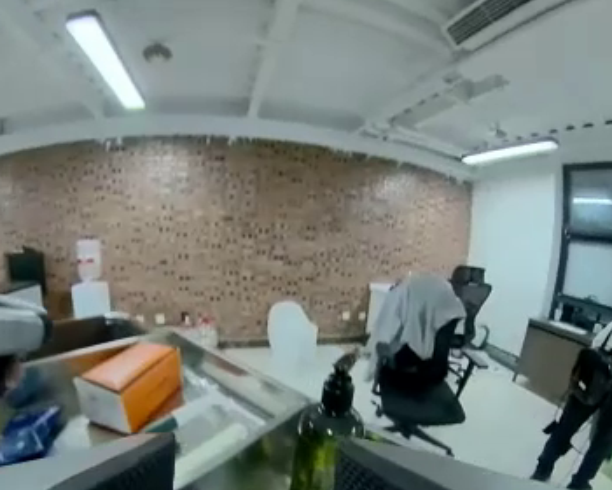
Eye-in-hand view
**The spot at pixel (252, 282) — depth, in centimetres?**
Looks like 434.8 centimetres.

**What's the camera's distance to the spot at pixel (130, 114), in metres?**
It's about 3.643 metres away.

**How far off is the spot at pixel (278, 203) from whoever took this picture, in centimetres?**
I'd say 454.0 centimetres.

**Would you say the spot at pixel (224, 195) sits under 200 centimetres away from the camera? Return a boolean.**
False

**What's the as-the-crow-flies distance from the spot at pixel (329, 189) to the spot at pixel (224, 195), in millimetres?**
Looks like 1840 millimetres.

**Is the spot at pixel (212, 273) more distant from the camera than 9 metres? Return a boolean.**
False

